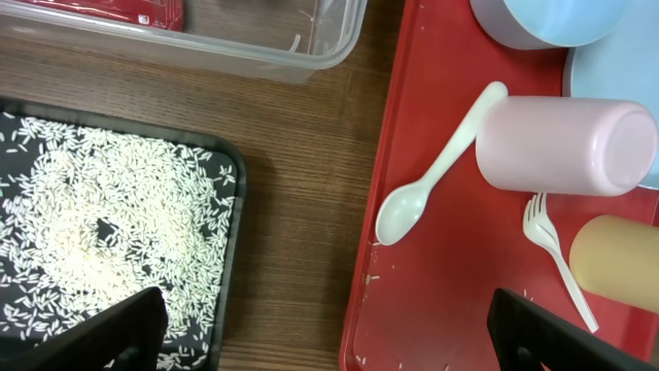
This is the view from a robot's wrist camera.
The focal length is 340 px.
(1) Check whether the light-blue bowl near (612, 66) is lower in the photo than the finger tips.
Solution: No.
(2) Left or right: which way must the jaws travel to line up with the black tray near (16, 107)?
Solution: Easy: left.
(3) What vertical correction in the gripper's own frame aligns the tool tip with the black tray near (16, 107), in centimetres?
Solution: It's 2.4 cm up.
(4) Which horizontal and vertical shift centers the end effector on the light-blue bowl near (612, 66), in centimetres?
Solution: Roughly 24.5 cm right and 4.0 cm up.
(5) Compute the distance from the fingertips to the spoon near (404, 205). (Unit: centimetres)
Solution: Something like 17.8 cm.
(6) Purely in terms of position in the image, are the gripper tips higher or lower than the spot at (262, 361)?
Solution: In the image, the gripper tips appear higher than the spot at (262, 361).
